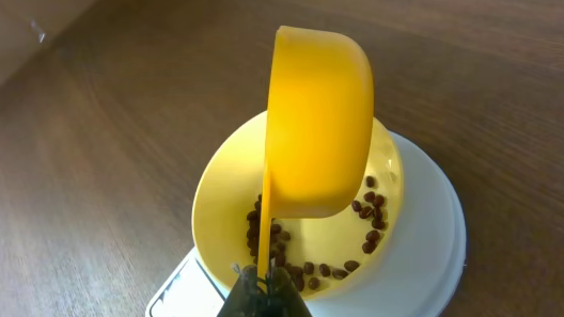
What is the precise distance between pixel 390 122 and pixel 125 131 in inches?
12.72

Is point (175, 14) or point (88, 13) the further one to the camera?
point (88, 13)

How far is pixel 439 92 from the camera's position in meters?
0.283

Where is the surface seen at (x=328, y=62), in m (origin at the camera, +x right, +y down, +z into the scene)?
(0.014, -0.030, 0.108)

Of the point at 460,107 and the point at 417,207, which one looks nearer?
the point at 417,207

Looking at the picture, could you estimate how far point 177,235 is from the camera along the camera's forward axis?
0.309 metres

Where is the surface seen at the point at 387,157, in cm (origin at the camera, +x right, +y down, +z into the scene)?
(5.3, -0.1, 17.7)

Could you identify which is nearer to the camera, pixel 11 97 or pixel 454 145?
pixel 454 145

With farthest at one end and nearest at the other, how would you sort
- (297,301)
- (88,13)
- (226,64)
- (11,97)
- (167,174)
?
(88,13) → (11,97) → (226,64) → (167,174) → (297,301)

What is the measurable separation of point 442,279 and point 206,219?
0.134 m

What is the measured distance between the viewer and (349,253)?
7.72 inches

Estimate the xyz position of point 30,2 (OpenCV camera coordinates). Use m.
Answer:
(-0.526, -0.326, 0.697)

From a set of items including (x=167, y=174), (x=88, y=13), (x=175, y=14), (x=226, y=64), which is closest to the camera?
(x=167, y=174)

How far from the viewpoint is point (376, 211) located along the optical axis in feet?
0.653

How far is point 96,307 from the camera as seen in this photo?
302 mm

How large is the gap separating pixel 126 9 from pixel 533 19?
2.156ft

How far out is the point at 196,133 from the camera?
0.375m

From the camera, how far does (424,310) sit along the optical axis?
184 mm

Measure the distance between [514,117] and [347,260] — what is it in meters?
0.162

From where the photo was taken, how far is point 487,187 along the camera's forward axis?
230 millimetres

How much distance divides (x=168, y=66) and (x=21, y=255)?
0.293 m

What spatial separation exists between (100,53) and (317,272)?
0.579m

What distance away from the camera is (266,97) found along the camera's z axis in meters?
0.361
